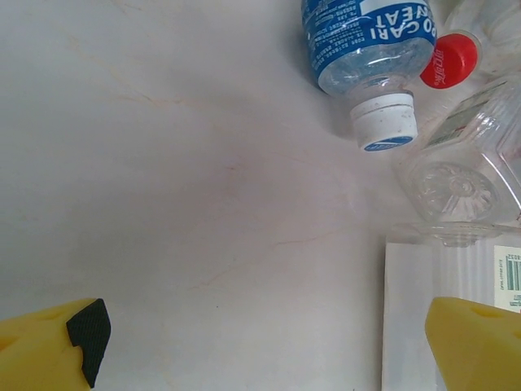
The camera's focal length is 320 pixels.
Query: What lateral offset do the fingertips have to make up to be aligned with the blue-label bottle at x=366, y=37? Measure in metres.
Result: right 0.048
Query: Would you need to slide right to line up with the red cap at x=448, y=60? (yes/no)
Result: Yes.
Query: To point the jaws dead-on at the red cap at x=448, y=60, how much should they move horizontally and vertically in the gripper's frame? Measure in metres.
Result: right 0.109, up 0.062
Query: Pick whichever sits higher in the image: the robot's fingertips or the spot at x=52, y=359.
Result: The robot's fingertips.
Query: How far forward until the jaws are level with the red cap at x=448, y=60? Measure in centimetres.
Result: 13.6
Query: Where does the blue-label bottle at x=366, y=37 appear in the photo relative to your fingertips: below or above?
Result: Above.
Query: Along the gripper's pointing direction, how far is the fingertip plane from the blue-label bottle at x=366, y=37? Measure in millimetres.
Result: 100
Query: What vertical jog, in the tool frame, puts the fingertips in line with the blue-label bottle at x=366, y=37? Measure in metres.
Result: up 0.074
